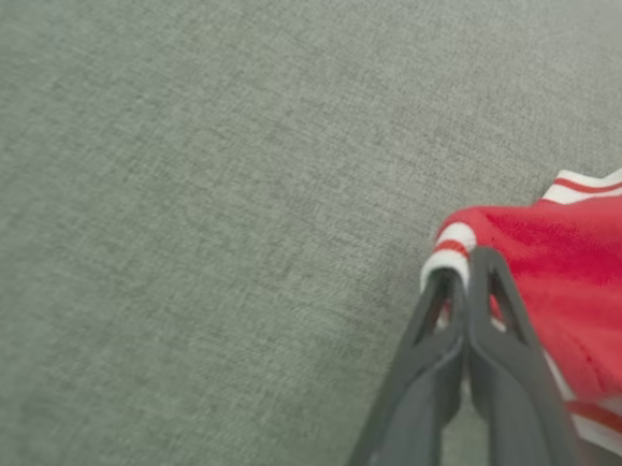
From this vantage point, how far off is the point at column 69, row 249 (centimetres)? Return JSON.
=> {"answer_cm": 13.7}
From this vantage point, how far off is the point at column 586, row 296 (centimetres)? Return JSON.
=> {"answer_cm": 11.3}
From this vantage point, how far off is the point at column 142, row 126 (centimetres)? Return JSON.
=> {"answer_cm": 15.6}
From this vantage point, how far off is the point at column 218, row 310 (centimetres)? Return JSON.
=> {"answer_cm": 13.5}
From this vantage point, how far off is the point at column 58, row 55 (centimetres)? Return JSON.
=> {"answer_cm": 16.3}
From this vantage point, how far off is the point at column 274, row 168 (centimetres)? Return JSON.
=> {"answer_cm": 15.6}
